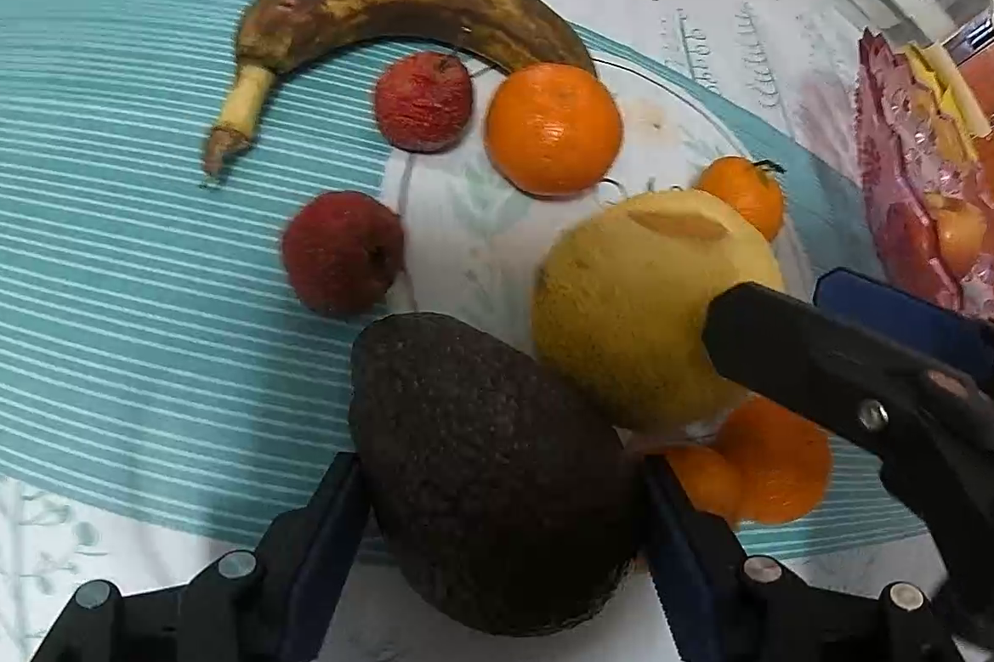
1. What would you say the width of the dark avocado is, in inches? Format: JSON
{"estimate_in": 2.0}
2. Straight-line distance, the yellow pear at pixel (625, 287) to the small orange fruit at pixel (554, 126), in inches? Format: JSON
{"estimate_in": 2.6}
